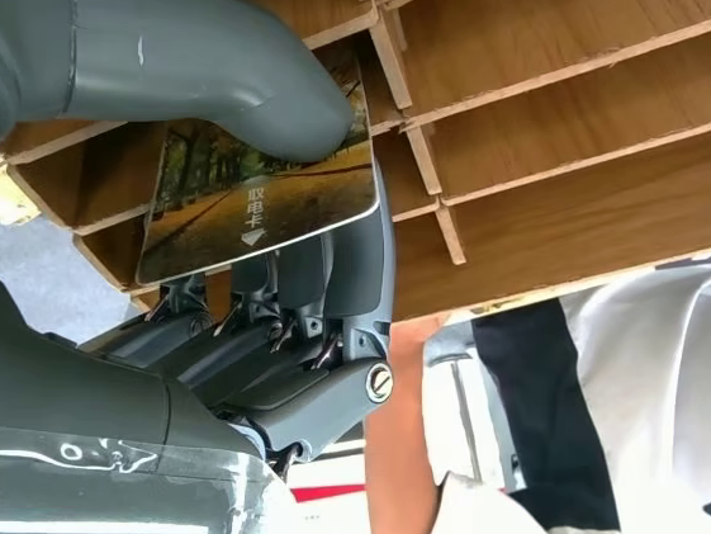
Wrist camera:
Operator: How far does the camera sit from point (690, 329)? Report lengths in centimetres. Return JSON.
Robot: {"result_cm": 63.0}
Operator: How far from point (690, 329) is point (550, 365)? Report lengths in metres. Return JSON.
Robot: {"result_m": 0.160}
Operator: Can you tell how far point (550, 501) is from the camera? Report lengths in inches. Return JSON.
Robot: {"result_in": 22.2}
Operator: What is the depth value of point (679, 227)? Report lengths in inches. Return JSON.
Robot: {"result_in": 6.3}
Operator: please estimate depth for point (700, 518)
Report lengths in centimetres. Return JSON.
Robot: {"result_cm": 52.3}
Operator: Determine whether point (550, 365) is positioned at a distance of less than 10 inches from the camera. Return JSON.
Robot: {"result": false}
